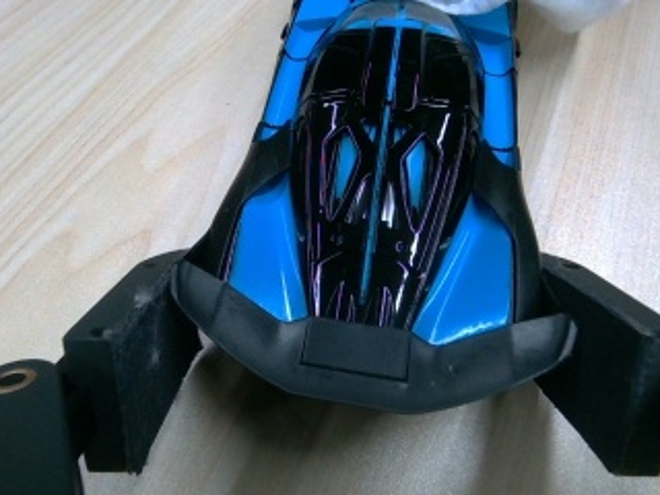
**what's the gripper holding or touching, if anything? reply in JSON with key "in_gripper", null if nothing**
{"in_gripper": "blue and black toy car"}

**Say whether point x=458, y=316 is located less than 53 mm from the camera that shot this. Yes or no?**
no

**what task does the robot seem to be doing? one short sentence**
It seems to be picking up or placing a toy car on a wood-grain surface.

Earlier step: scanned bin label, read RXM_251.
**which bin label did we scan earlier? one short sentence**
The bin label scanned earlier was RXM_251.

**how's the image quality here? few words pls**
Bright, slightly soft and low-res

